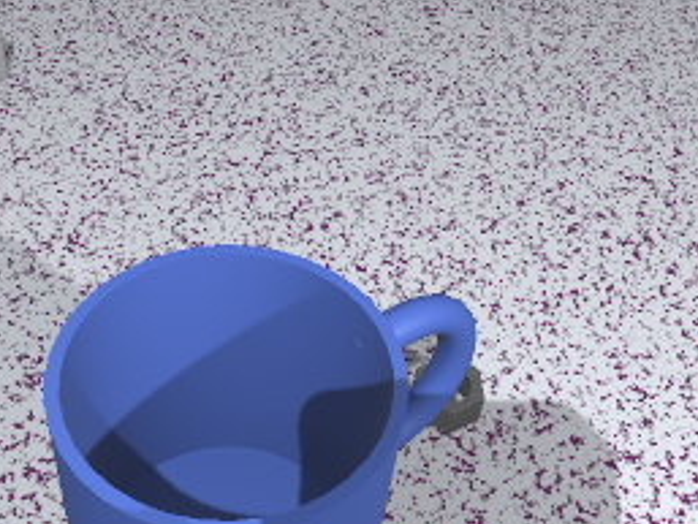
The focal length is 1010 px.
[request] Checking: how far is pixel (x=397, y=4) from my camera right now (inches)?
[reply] Approx. 18 in
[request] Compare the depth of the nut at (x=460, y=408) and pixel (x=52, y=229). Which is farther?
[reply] Pixel (x=52, y=229)
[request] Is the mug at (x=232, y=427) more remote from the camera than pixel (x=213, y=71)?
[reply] No
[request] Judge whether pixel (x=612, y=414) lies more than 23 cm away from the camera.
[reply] Yes
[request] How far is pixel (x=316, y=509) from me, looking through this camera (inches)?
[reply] Approx. 7 in
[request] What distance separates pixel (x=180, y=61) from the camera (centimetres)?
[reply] Approx. 42 cm
